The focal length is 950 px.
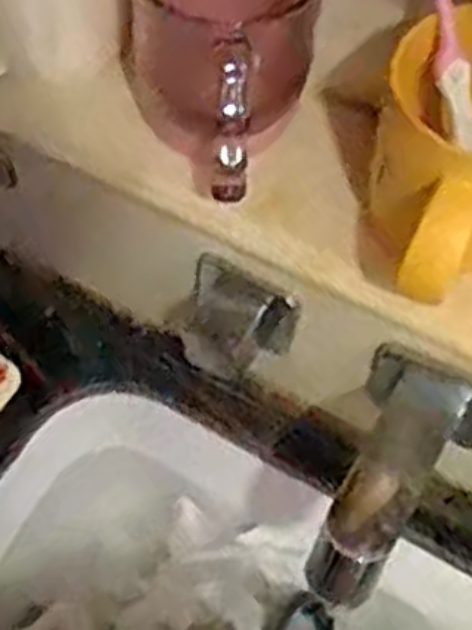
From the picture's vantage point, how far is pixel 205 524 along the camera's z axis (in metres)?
0.652

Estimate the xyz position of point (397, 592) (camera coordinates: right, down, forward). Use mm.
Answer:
(106, 186, 657)

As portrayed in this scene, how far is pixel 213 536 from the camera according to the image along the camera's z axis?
0.652 metres

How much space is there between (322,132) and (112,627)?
34.9 centimetres

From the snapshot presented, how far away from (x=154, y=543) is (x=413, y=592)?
0.175m

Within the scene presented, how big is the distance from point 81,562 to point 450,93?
40.6cm

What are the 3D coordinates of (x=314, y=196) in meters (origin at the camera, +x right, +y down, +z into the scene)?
(0.036, -0.056, 0.456)

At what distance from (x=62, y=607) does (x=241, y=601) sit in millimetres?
117

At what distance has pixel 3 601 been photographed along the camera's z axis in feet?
2.044

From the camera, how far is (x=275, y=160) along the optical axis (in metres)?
0.456

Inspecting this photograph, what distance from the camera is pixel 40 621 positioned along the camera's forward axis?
0.609 metres

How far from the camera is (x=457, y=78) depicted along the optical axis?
0.403 m

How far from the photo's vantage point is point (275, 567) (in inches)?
24.77

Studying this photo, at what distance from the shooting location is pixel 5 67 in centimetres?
46.4

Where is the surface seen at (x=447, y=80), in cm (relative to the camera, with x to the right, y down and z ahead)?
(8.5, -9.6, 40.4)

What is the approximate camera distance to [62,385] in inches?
24.60
